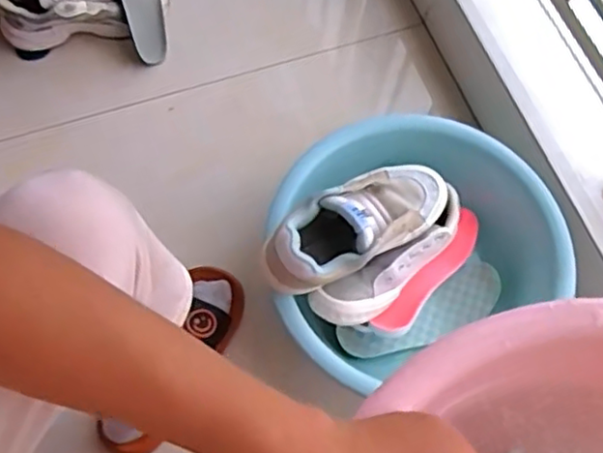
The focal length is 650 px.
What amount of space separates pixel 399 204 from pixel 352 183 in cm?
6.4

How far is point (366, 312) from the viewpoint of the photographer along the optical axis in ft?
2.516

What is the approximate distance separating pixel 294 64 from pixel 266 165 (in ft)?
0.605

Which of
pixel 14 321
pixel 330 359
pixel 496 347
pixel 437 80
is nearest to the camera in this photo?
pixel 14 321

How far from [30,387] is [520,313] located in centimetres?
31.3

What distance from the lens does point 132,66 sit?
1.005 metres

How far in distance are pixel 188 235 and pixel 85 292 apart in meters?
0.635

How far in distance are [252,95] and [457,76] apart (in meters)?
0.386

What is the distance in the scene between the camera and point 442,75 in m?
1.159

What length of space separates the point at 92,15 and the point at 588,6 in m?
0.683

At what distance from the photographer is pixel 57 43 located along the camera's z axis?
3.254ft

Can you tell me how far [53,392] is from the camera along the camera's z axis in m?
0.328

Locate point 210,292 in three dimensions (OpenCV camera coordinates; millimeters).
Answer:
(-119, 86, 846)

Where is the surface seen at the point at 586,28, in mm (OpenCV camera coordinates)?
(358, -249, 805)

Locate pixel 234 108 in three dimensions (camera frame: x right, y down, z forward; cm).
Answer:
(-10.3, -18.0, 98.2)

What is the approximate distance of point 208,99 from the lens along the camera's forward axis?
0.987 m

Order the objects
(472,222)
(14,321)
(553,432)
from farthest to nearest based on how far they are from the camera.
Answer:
1. (472,222)
2. (553,432)
3. (14,321)

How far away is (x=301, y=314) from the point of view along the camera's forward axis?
749mm

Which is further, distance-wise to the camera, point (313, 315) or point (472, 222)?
point (472, 222)

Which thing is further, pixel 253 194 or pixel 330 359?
pixel 253 194

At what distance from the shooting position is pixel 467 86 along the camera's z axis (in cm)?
113.6

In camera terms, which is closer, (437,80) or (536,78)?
(536,78)

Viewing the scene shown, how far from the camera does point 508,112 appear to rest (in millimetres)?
1133
